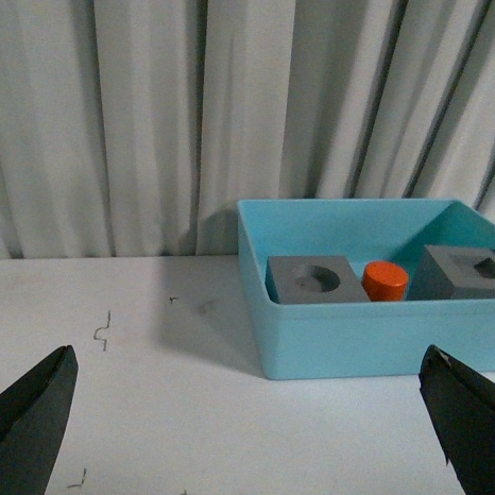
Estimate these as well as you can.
How far ahead of your fingertips is the box at pixel (333, 339), counting only the way the gripper faces, in cm? Round it.
about 23 centimetres
Which direction and how far sideways to align the fingertips with the box at pixel (333, 339), in cm? Round it.
right by 11 centimetres
Is the orange cylinder at pixel (385, 278) right of the gripper or left of it?
right
How far does the hand have to reach forward to get level with the orange cylinder at pixel (385, 278), in cm? Round it.
about 31 centimetres
